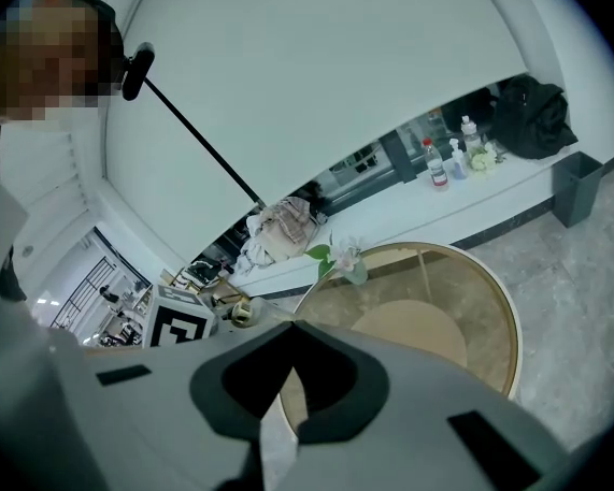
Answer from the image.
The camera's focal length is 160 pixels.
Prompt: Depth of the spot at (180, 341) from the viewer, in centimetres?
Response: 12.1 centimetres

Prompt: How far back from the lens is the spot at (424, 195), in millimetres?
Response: 650 millimetres

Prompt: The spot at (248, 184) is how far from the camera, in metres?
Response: 0.979 metres

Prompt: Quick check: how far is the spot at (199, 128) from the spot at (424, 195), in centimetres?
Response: 133.3 centimetres

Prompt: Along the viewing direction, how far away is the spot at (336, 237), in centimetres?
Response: 90.6 centimetres

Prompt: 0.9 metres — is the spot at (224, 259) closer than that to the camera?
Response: no

